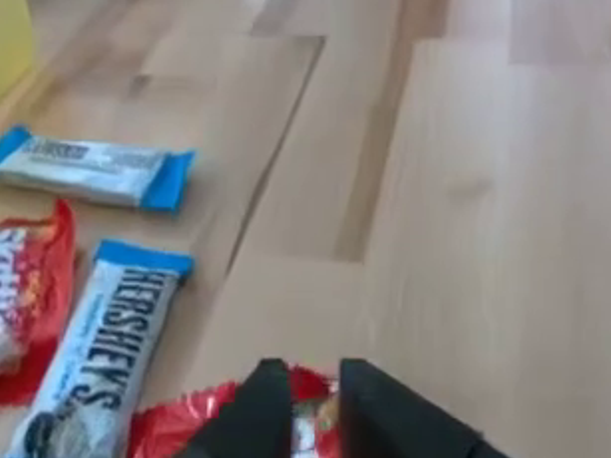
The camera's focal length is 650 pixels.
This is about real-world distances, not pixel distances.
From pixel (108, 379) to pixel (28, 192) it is 11.2 cm.
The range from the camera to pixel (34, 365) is 18.9 cm.
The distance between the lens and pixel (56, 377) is 17.4 cm.
